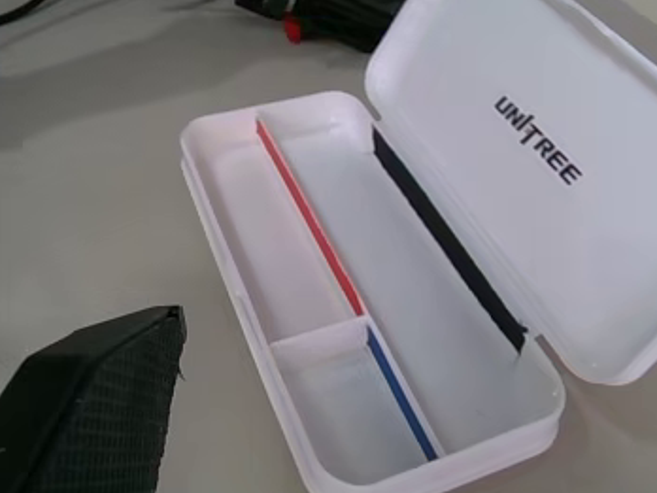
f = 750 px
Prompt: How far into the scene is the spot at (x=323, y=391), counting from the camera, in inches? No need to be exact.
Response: 10

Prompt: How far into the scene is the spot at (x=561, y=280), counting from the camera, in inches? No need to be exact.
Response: 10

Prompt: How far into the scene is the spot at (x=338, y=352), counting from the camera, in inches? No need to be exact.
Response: 10

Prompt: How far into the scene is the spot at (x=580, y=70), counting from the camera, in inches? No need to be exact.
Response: 10

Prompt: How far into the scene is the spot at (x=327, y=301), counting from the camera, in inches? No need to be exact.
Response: 11

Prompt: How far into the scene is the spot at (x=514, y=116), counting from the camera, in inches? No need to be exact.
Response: 11

